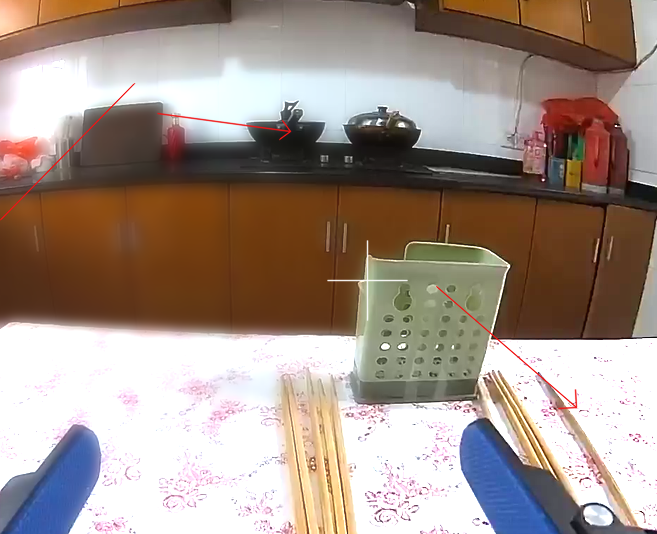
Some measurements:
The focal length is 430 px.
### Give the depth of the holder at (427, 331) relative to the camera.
Around 380 millimeters.

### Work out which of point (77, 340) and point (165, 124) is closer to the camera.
Point (77, 340) is in front.

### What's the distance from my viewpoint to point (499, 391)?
Estimated at 412 millimeters.

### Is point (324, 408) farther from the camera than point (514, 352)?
No

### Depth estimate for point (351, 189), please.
The camera is 1479 millimeters from point (351, 189).

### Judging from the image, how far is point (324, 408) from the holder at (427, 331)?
I get 115 millimeters.

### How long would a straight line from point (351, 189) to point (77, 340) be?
Close to 1146 millimeters.

